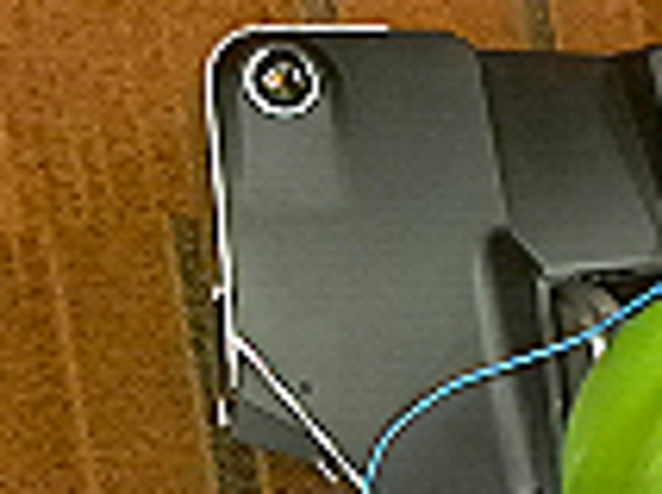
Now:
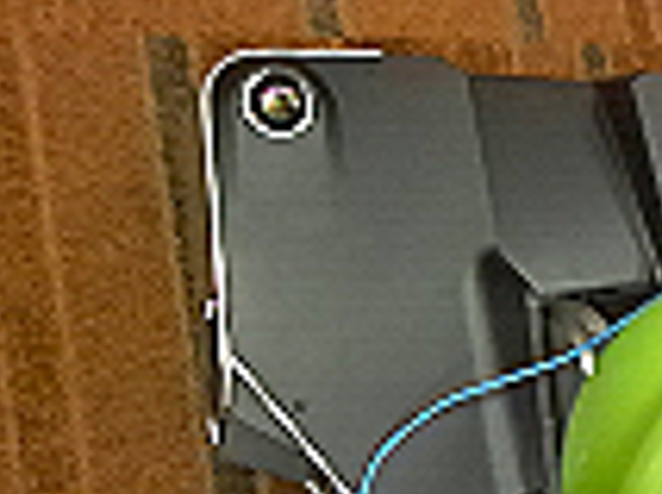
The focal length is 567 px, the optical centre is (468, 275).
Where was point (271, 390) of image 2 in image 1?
[277, 372]
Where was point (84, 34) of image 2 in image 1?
[94, 14]
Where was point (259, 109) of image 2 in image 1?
[263, 89]
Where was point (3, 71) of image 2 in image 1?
[16, 52]
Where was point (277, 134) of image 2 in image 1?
[282, 114]
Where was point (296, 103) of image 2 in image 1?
[301, 81]
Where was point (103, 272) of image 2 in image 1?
[118, 252]
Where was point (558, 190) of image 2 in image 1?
[572, 168]
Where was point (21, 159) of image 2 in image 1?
[36, 140]
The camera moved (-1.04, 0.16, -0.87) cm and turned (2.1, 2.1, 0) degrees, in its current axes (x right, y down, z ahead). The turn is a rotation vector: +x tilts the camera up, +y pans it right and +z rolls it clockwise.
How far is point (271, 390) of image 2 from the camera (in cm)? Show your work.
In image 1: (277, 372)
Lens distortion: small
With the camera's turn undone = (277, 372) rotated by (-2.1, -2.1, 0) degrees = (252, 395)
Shift in x = 252 − 271 = -19 px
Pixels from centre = 252 − 468 = -216 px
Depth = (focal length × move right − pixels from centre × move ahead) ÷ shift = (567 × (-1.04) − (-216) × (-0.87)) ÷ (-19) = (-589.68 − 187.92) ÷ (-19) = -777.6 ÷ (-19) = 40.9 cm
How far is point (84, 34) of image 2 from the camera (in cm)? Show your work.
In image 1: (94, 14)
Lens distortion: small
With the camera's turn undone = (94, 14) rotated by (-2.1, -2.1, 0) degrees = (70, 33)
Shift in x = 70 − 84 = -14 px
Pixels from centre = 70 − 468 = -398 px
Depth = (focal length × move right − pixels from centre × move ahead) ÷ shift = (567 × (-1.04) − (-398) × (-0.87)) ÷ (-14) = (-589.68 − 346.26) ÷ (-14) = -935.94 ÷ (-14) = 66.9 cm
